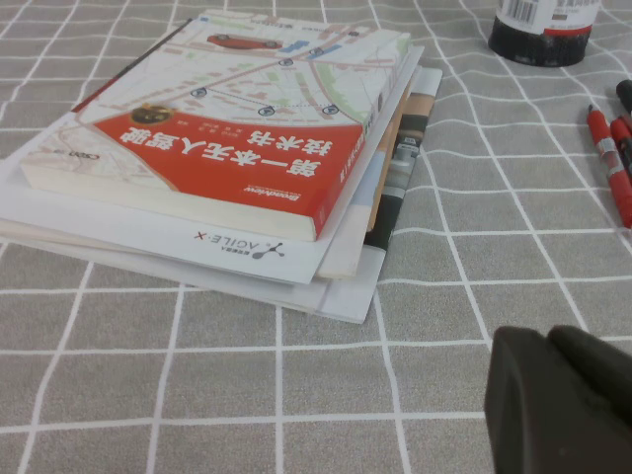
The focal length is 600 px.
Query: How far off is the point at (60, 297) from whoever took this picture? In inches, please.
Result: Roughly 12 in.
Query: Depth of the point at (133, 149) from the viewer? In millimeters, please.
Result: Roughly 343 mm.
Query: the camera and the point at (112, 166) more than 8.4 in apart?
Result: Yes.
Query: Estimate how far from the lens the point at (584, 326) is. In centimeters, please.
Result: Roughly 29 cm.
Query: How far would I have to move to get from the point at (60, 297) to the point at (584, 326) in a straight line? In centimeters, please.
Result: Roughly 26 cm.
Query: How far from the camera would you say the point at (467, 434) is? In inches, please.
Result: Roughly 10 in.
